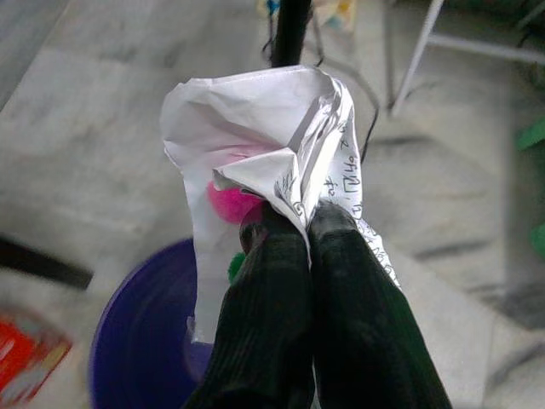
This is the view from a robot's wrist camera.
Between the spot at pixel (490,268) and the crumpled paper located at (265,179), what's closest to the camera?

Of the two, the spot at pixel (490,268) and the crumpled paper located at (265,179), the one nearest the camera is the crumpled paper located at (265,179).

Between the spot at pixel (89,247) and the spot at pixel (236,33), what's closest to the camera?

Of the two, the spot at pixel (89,247) and the spot at pixel (236,33), the one nearest the camera is the spot at pixel (89,247).

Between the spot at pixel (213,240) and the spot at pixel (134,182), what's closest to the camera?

Of the two, the spot at pixel (213,240) and the spot at pixel (134,182), the one nearest the camera is the spot at pixel (213,240).

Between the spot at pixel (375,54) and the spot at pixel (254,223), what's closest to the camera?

Of the two, the spot at pixel (375,54) and the spot at pixel (254,223), the one nearest the camera is the spot at pixel (254,223).

